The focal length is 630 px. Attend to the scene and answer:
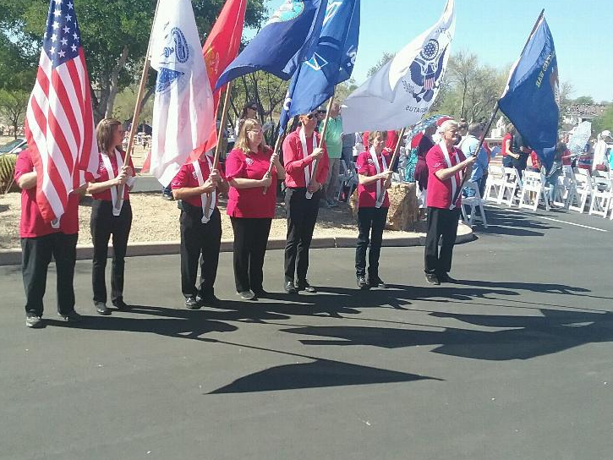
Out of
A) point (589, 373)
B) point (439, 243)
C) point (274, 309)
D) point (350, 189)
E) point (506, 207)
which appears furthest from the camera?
point (506, 207)

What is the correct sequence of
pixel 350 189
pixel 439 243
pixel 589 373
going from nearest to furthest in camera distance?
pixel 589 373
pixel 439 243
pixel 350 189

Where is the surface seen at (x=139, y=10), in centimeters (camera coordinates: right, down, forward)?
(-390, -513, 1461)

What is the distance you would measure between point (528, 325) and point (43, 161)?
4.79m

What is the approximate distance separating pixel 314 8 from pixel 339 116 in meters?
4.14

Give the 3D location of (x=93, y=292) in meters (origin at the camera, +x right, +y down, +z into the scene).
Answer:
(-2.15, 0.63, 6.29)

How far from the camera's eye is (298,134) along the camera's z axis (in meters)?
7.04

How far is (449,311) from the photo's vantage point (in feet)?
22.3

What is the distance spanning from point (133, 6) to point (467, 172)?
10159 mm

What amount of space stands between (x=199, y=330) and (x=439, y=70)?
3.91 meters

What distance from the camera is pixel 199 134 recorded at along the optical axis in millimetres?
5482

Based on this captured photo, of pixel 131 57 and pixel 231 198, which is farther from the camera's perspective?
pixel 131 57

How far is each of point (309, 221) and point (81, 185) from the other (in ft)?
8.61

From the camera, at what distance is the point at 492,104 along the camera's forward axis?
47.3 metres

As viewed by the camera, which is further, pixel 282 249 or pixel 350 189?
pixel 350 189

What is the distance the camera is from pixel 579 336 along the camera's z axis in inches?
240

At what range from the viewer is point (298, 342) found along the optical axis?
5509 mm

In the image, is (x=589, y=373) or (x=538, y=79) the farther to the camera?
(x=538, y=79)

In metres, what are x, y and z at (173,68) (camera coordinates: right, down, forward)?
(-1.15, -1.39, 5.40)

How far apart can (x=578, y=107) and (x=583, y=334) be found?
7849 centimetres

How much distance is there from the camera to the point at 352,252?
32.2 ft

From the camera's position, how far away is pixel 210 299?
6.55 meters

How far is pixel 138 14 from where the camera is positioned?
14.3 metres
